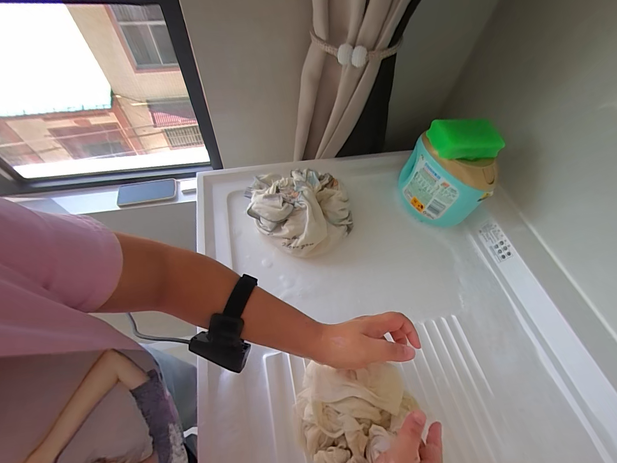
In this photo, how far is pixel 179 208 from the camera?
0.799 meters

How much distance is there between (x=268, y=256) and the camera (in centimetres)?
51.4

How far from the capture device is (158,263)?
0.920ft

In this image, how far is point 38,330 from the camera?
0.170 metres

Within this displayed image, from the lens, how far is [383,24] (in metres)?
0.377

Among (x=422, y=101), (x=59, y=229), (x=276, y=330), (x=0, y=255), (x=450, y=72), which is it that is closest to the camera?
(x=0, y=255)

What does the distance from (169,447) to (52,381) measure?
4.22 inches

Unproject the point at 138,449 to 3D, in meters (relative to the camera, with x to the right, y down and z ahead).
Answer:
(-0.119, 0.153, 0.187)

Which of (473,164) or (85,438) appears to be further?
(473,164)

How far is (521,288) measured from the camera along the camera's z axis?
1.661 feet

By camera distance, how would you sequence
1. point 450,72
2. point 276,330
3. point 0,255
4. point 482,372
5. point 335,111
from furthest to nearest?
point 450,72 → point 335,111 → point 482,372 → point 276,330 → point 0,255

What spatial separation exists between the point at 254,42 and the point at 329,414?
101.5cm

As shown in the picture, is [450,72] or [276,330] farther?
[450,72]

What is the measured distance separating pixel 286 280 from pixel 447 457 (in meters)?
0.345

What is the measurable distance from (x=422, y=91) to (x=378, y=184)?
289 millimetres

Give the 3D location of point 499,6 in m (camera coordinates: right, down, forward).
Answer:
(0.366, -0.432, 0.514)

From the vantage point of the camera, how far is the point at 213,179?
587mm

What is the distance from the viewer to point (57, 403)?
161 mm

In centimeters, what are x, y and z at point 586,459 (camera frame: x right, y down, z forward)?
(39.6, 32.4, 38.1)

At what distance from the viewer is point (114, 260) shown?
9.24 inches

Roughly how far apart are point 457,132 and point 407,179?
14.2 cm

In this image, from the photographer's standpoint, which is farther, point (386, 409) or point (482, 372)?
point (482, 372)

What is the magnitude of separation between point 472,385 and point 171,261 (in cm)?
47.9
